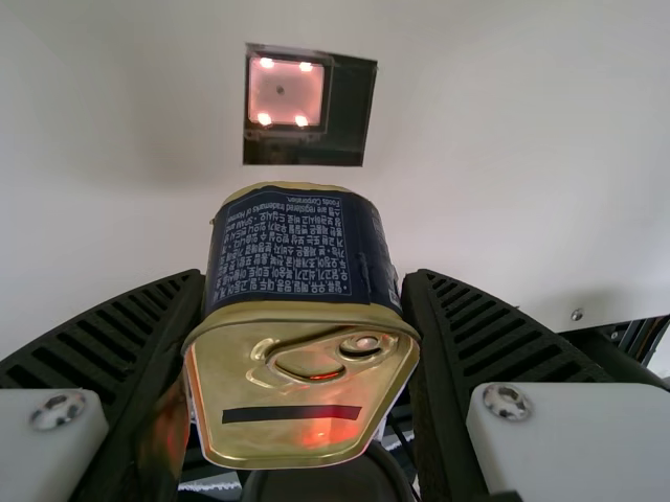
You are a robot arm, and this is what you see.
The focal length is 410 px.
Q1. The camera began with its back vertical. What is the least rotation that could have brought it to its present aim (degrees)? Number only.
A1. 55

